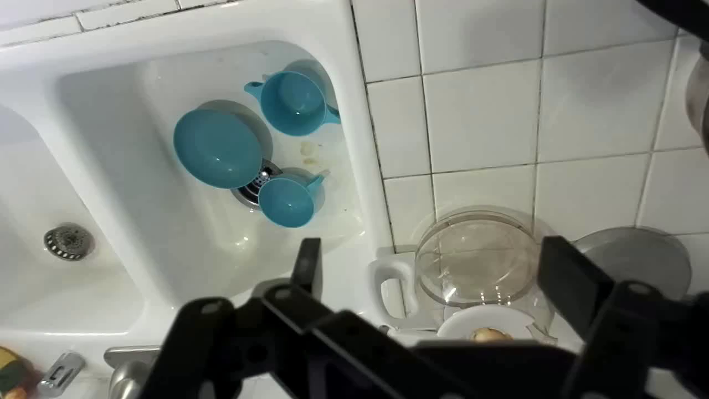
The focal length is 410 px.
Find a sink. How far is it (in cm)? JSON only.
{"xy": [347, 111], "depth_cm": 43.4}
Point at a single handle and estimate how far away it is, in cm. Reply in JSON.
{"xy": [286, 201], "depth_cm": 72.3}
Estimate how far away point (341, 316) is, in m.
0.097
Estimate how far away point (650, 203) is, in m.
0.454
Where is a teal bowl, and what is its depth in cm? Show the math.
Location: (219, 149)
Endpoints: (189, 112), (245, 184)
Apparent size = sqrt((245 - 189)^2 + (184 - 112)^2) = 91 px
Actual size ≈ 14.3 cm
Depth = focal length * actual size / apparent size = 410 * 14.3 / 91 = 64.4 cm
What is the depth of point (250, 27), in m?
0.396
